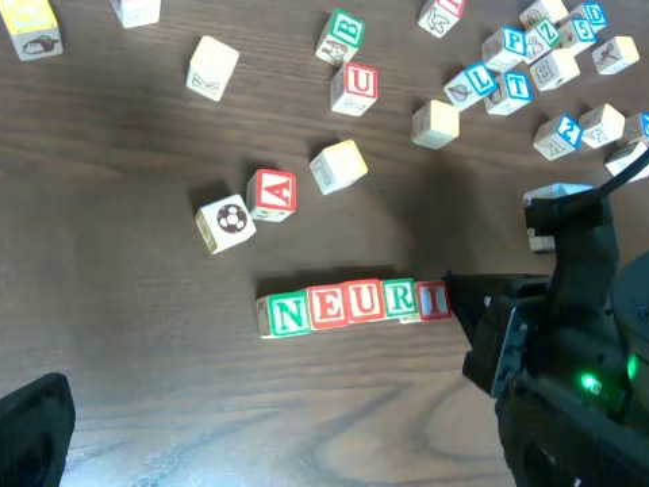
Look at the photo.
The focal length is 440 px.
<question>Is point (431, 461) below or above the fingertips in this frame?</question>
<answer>below</answer>
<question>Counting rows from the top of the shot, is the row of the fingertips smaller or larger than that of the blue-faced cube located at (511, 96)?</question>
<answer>larger</answer>
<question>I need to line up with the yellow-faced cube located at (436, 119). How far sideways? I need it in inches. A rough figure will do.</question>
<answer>right: 5in</answer>
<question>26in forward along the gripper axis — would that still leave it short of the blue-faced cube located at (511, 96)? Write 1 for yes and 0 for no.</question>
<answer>0</answer>
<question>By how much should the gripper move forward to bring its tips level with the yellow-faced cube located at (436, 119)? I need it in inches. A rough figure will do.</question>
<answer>13in</answer>
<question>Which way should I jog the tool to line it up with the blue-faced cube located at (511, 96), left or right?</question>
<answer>right</answer>
